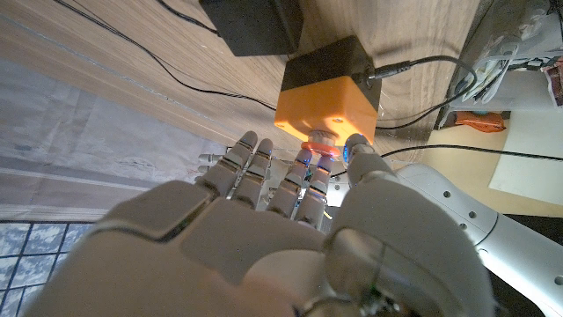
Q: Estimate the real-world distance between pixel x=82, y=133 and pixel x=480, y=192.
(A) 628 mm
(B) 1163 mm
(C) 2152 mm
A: C
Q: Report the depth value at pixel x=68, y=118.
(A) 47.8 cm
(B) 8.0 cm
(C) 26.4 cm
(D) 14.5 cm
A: A
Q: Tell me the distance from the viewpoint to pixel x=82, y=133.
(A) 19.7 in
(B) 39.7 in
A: A
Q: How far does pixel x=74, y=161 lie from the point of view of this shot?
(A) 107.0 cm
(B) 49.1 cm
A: B
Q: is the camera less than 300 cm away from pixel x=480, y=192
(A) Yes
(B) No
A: A
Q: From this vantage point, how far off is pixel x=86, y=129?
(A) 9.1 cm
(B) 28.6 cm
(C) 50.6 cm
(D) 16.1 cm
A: C
